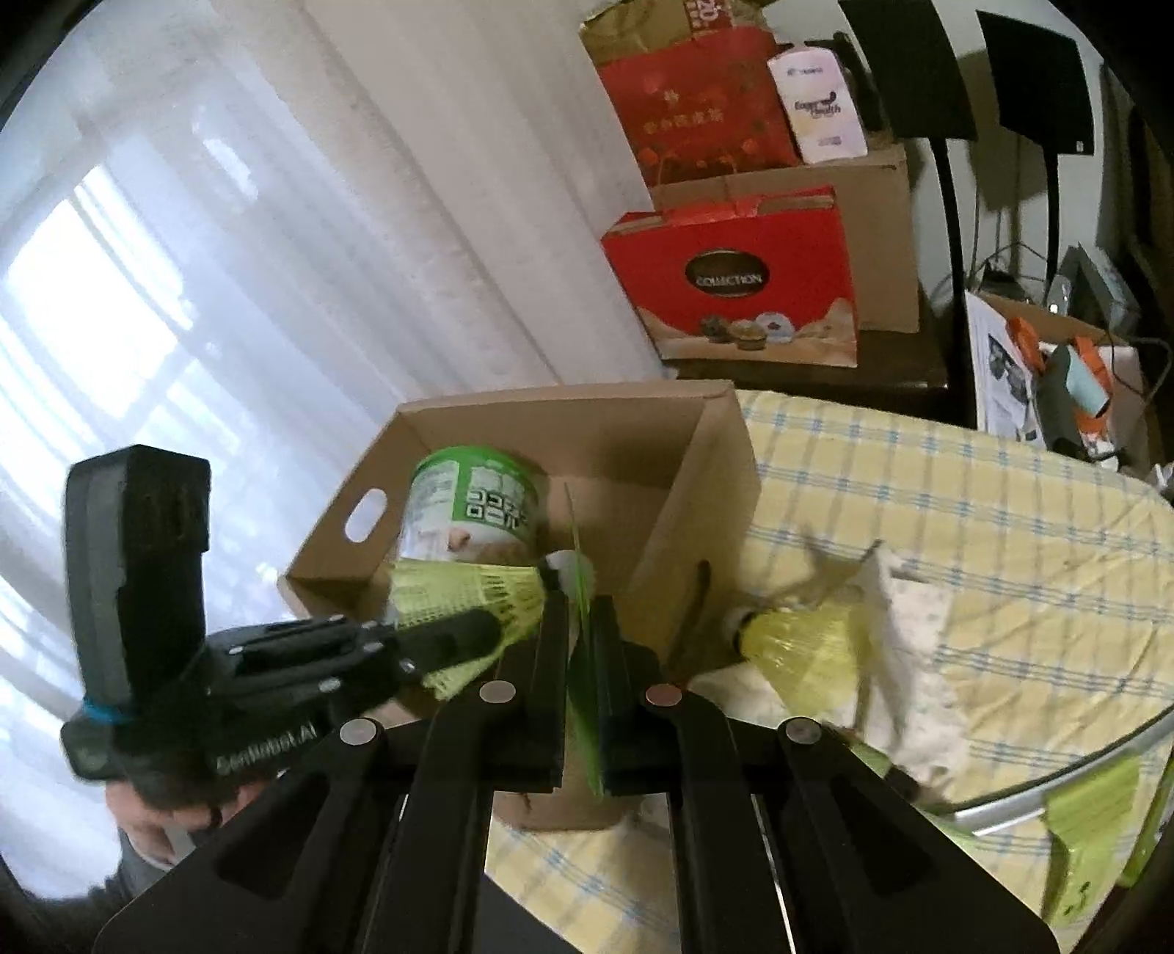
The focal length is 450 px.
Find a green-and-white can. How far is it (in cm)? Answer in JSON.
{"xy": [470, 508], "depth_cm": 27.6}
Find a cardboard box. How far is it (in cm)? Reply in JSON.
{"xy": [748, 279], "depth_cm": 50.8}
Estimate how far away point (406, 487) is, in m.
0.470
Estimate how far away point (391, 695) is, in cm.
12.8
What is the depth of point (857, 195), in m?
0.392
